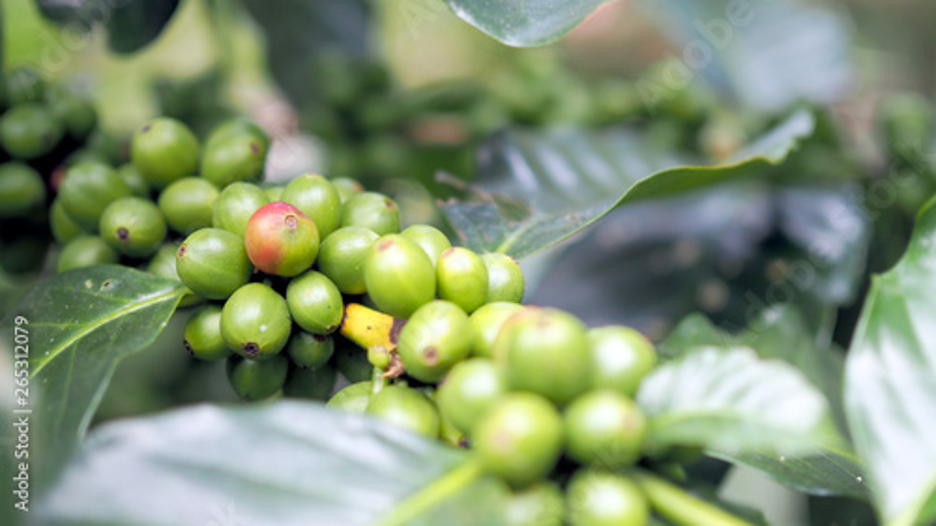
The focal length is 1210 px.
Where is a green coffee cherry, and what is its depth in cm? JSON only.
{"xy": [519, 438], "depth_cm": 17.7}
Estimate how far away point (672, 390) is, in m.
0.19
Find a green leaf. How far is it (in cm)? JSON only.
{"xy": [268, 472], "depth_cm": 18.0}
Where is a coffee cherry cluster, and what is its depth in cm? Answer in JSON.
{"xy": [322, 283], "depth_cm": 22.5}
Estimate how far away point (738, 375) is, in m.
0.19
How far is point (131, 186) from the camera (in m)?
0.27
